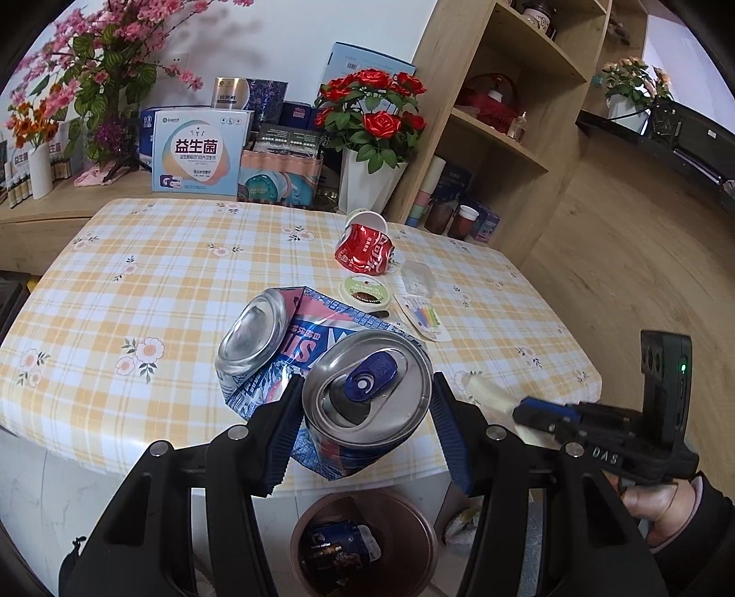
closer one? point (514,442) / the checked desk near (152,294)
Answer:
Point (514,442)
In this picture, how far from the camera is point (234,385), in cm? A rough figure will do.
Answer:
14 cm
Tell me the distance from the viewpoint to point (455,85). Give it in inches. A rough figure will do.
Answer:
20 in
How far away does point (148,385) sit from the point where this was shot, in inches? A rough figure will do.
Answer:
9 in
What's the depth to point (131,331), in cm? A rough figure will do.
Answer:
27 cm
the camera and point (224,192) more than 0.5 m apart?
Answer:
Yes
